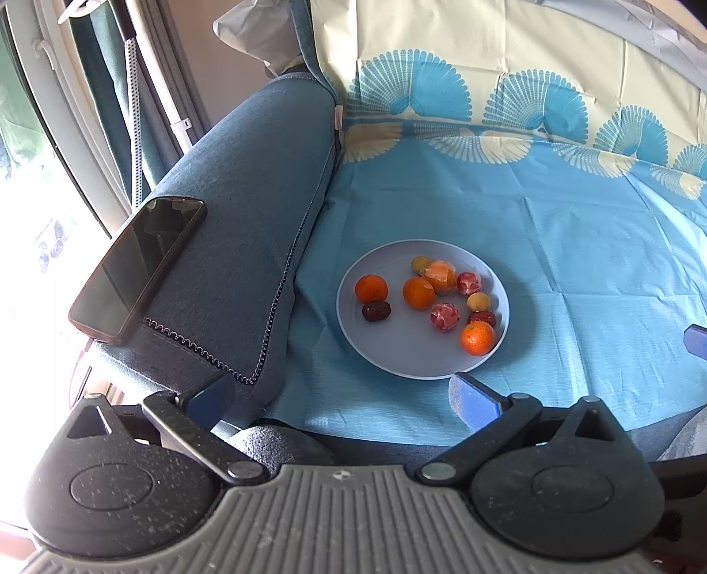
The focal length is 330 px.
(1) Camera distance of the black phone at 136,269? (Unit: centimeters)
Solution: It's 23.9 cm away.
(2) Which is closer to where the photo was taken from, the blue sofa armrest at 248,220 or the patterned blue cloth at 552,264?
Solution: The blue sofa armrest is the nearer one.
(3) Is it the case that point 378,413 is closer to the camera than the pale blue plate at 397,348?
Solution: yes
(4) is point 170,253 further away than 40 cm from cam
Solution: no
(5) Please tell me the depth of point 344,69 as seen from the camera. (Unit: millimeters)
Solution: The depth is 571 mm.
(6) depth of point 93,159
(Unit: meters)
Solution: Somewhere near 0.736 m.
